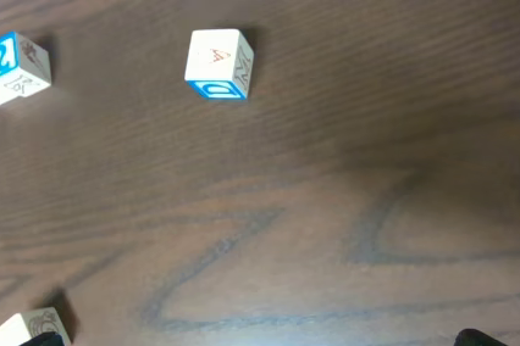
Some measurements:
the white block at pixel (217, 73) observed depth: 8.8 in.
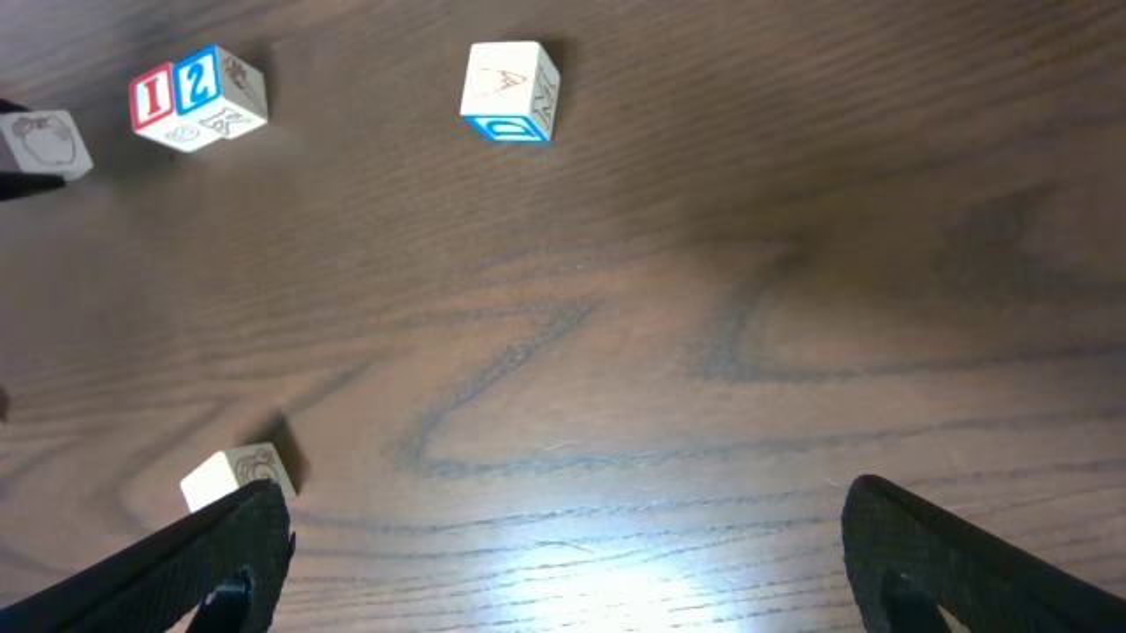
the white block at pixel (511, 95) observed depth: 8.8 in.
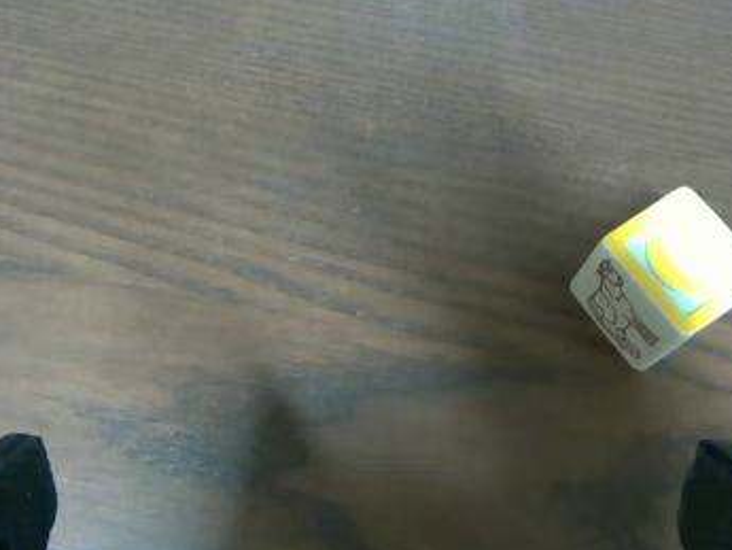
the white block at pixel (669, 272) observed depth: 6.4 in.
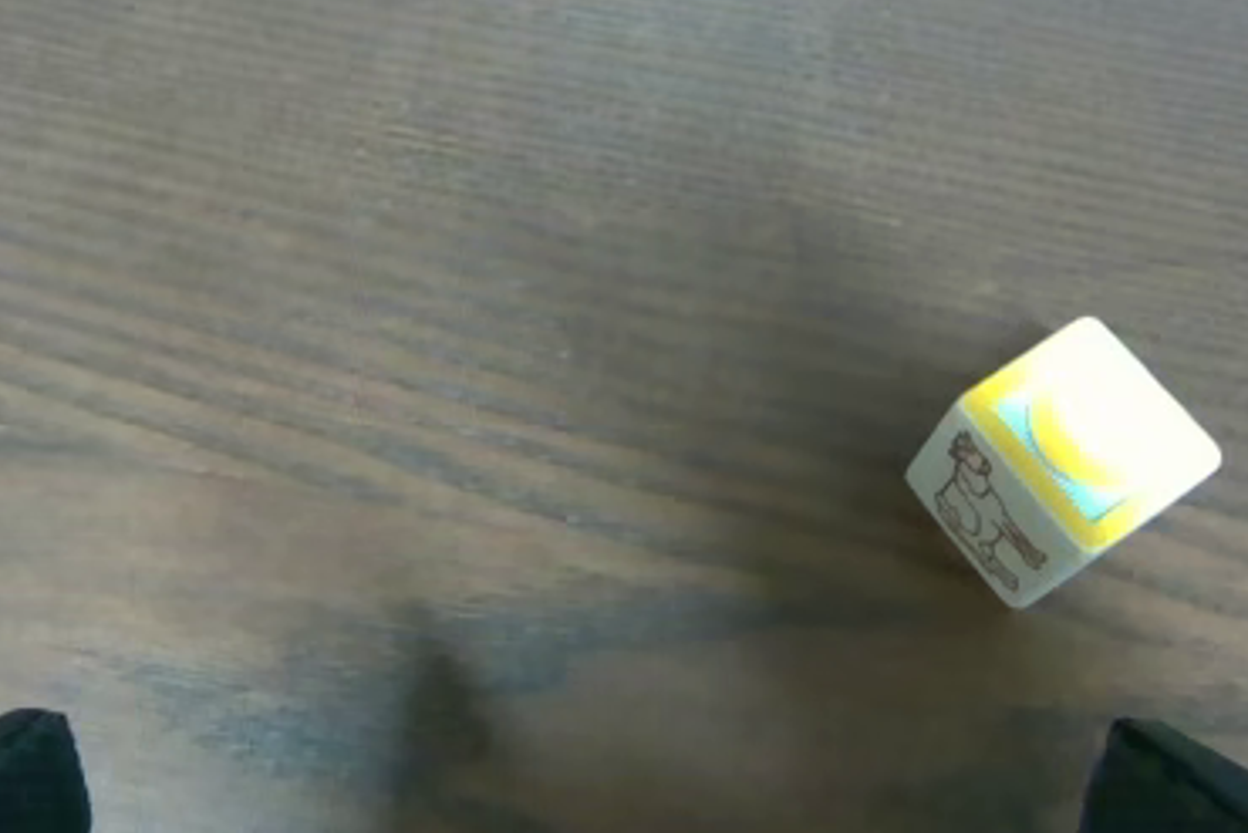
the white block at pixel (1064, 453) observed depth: 6.4 in.
